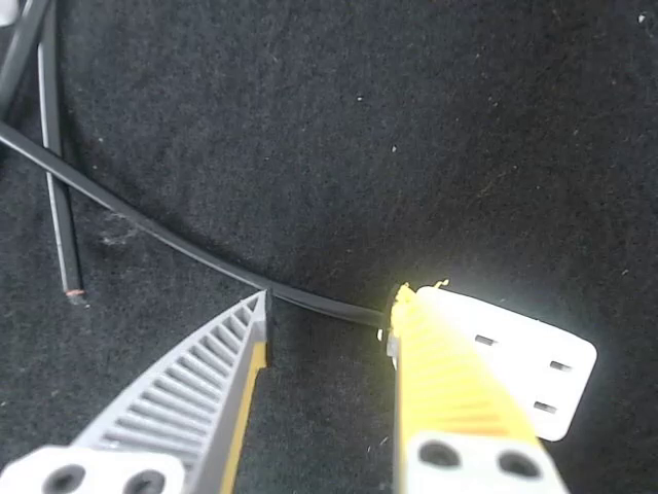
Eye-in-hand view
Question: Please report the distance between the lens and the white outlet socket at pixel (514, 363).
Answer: 5 inches

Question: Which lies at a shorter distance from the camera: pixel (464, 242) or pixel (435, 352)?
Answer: pixel (435, 352)

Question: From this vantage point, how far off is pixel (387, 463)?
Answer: 6 inches

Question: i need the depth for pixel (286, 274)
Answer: 5 inches

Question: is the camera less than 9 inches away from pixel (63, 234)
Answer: yes

